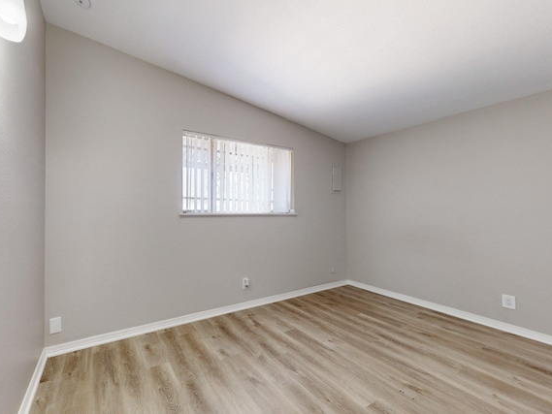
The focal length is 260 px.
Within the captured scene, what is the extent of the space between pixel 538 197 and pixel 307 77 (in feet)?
8.02

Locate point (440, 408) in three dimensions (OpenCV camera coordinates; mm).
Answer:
(987, 1212, 1597)

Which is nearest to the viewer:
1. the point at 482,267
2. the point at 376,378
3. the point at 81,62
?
the point at 376,378

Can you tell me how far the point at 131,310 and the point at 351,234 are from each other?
3.21 metres

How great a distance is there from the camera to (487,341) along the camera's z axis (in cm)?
242

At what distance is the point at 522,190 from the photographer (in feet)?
8.53

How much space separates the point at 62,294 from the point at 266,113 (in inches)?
113

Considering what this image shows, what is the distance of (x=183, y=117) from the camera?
2.76m

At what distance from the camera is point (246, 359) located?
208 centimetres

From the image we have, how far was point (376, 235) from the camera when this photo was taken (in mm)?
3890

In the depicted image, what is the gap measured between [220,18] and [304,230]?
2.67 m

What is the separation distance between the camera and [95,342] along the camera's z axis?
2.24 meters

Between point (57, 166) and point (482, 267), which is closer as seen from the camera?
point (57, 166)

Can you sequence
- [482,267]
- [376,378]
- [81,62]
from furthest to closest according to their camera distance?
[482,267] > [81,62] > [376,378]

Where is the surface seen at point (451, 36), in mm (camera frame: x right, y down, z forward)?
(1217, -1188, 1852)

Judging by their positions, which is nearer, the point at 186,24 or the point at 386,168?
the point at 186,24

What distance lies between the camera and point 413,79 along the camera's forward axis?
93.7 inches

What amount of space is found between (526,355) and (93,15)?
4.43 metres

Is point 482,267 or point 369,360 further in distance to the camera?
point 482,267

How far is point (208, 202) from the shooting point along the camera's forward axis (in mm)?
2976

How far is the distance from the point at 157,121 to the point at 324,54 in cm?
172

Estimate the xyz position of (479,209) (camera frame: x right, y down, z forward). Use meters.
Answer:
(2.18, 0.03, 2.87)

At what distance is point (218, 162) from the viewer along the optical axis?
10.0 ft
